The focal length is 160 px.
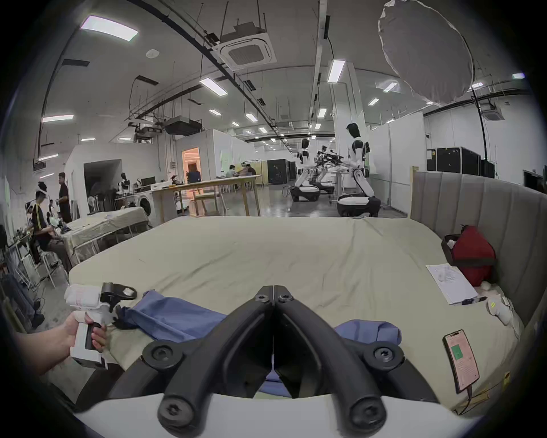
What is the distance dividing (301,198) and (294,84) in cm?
584.9

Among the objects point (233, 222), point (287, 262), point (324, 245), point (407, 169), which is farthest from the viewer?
point (407, 169)

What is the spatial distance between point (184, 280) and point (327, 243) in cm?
60.3

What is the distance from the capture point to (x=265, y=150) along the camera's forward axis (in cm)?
823.6

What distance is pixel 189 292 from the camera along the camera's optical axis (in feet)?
1.380

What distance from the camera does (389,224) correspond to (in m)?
0.846

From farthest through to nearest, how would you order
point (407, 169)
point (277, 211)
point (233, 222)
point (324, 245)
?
point (277, 211) > point (407, 169) > point (233, 222) > point (324, 245)

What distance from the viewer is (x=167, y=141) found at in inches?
247.76

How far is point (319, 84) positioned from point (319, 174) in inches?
173.19

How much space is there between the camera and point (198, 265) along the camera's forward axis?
0.577 m

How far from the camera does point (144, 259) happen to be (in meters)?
0.622

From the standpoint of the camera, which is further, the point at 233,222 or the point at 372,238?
the point at 233,222

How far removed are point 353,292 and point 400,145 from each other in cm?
313.2

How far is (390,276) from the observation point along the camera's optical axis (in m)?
0.416

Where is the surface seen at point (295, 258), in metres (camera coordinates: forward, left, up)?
(0.605, -0.082, -0.152)

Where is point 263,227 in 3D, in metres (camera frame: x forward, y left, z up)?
(0.981, 0.062, -0.052)

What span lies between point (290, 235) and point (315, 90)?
7482mm

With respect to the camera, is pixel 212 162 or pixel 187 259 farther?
pixel 212 162

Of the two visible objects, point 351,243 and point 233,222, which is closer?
point 351,243

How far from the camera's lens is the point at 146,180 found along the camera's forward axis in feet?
19.067

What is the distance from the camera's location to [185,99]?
231.98 inches

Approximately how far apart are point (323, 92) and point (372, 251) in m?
7.999

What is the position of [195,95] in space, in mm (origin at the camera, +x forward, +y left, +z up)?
(5679, 3767, 5972)
